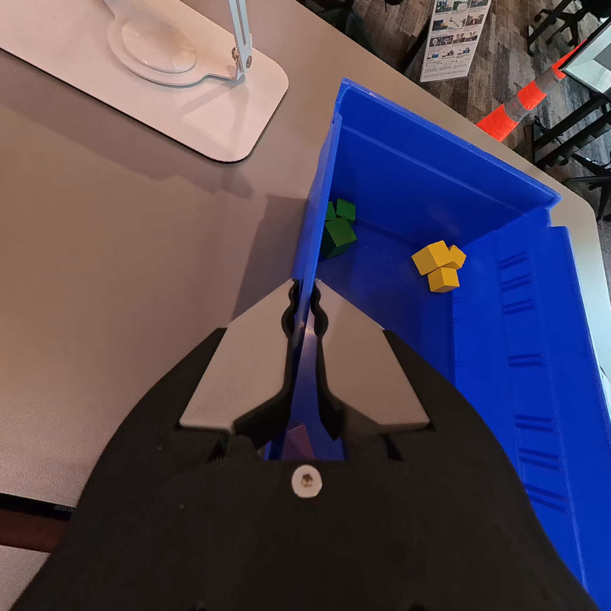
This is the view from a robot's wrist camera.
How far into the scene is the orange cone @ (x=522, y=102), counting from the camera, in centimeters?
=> 119.2
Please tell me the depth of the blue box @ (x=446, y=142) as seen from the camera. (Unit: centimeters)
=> 19.4
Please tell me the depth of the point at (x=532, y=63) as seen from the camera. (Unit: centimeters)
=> 268.7
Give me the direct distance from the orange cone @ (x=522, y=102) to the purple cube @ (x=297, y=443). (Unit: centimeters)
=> 177.1
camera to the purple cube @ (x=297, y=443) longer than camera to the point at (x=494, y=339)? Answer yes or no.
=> no
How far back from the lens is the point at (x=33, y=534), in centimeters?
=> 13.8
